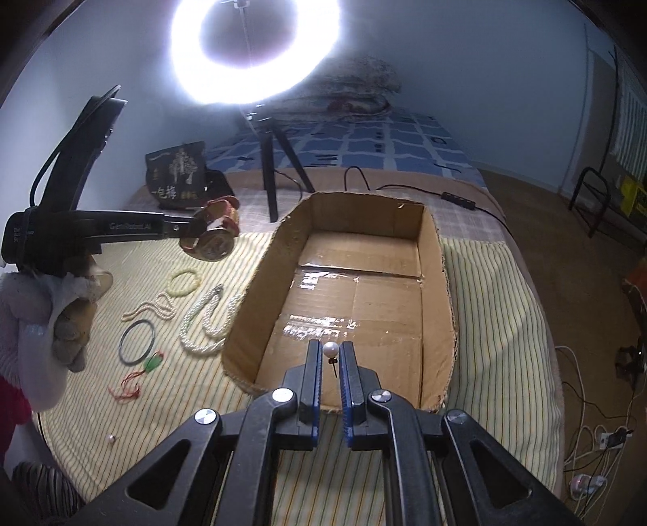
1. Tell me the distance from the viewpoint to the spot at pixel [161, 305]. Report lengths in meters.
0.294 meters
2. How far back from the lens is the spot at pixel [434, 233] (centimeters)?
25.9 centimeters
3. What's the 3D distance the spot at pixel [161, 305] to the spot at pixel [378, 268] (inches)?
11.8 inches
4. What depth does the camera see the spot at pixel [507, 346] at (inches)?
8.5 inches
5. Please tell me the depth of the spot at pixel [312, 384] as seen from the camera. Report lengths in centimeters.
8.0 centimeters
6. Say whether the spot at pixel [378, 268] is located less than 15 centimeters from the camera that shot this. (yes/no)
no
